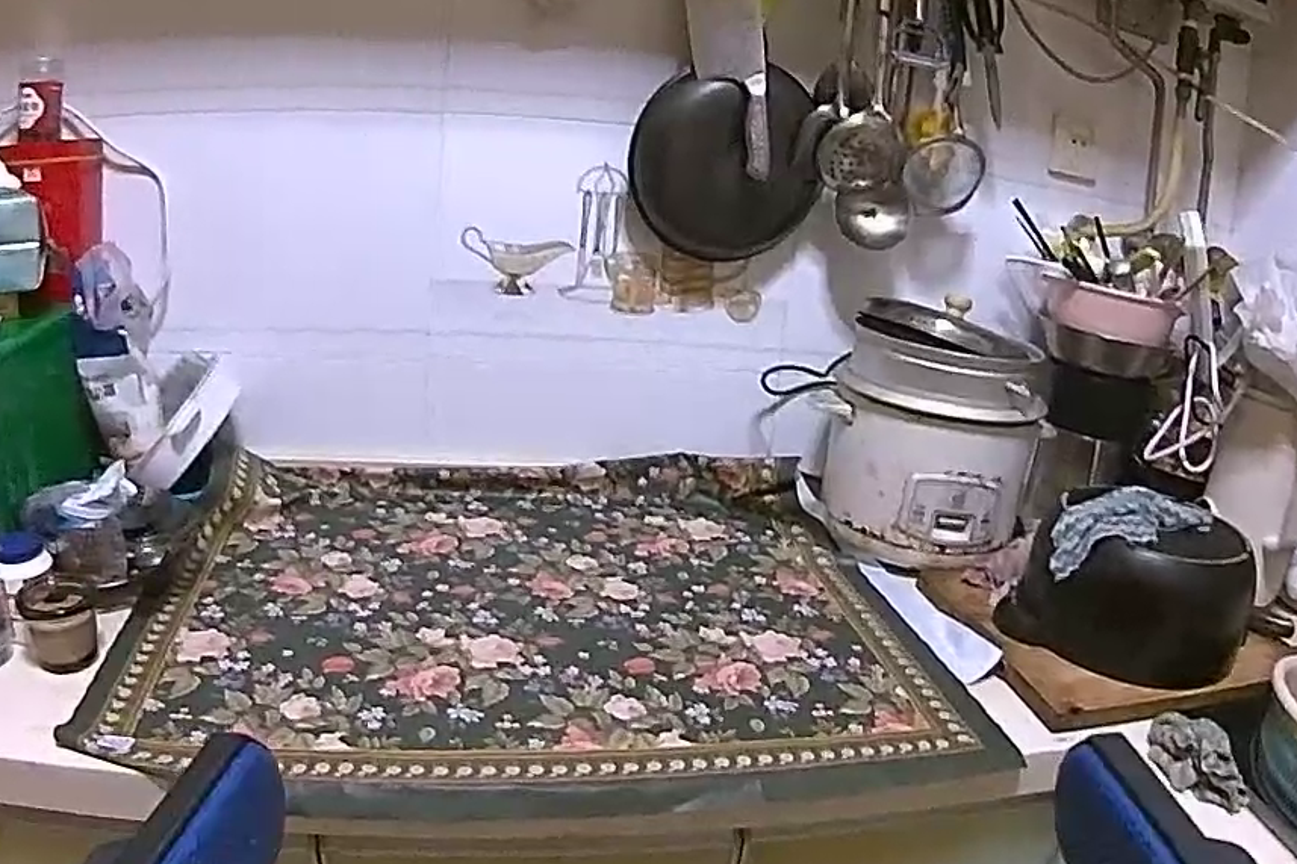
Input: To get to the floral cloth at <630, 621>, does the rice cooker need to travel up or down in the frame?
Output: Down.
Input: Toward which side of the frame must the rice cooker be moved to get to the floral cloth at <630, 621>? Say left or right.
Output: Left.
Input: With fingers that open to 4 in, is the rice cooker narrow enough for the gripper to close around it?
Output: Nope.
